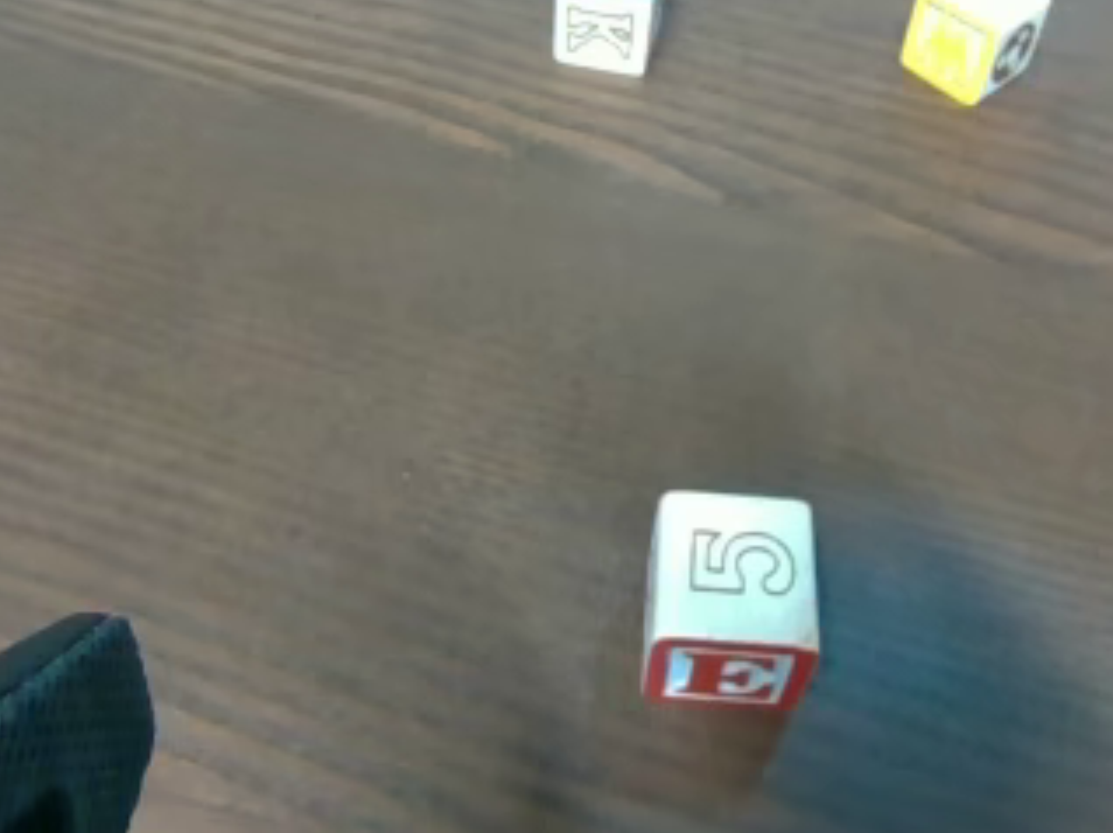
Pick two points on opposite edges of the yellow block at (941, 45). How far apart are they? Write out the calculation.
True span ≈ 2.9 cm
Endpoints: (910, 26), (987, 75)
Apparent span = sqrt((987 - 910)^2 + (75 - 26)^2) = 91 px
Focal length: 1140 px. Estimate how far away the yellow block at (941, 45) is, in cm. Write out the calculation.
Depth = focal length * true span / apparent span = 1140 * 2.9 / 91 = 36.3 cm
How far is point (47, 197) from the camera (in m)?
0.294
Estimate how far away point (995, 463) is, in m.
0.267
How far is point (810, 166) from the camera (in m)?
0.331
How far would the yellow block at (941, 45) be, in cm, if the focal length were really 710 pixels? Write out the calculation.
Depth = focal length * true span / apparent span = 710 * 2.9 / 91 = 22.6 cm
